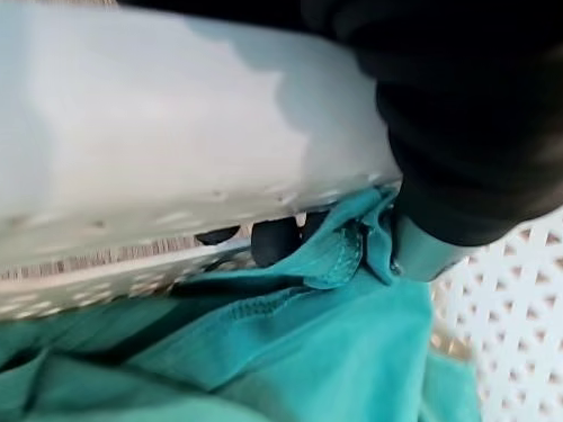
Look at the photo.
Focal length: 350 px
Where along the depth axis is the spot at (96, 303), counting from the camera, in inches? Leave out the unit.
5.2
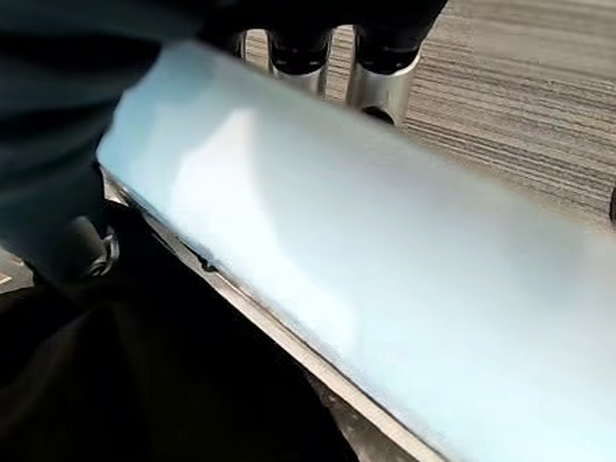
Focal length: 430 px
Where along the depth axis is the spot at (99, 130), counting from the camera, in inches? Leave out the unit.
2.6
